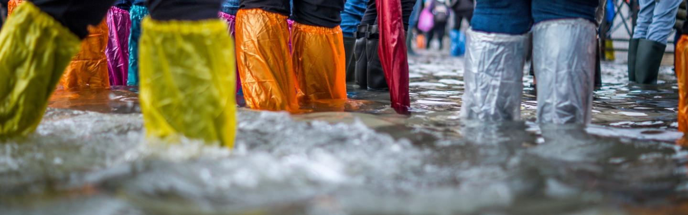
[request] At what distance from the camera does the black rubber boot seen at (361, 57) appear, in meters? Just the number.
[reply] 4.29
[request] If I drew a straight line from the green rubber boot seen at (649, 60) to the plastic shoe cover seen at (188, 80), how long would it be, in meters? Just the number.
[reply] 3.06
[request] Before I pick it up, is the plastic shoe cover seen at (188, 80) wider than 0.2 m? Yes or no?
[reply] yes
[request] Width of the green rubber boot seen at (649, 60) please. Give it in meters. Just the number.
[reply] 0.13
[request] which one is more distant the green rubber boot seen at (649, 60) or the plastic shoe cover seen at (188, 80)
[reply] green rubber boot
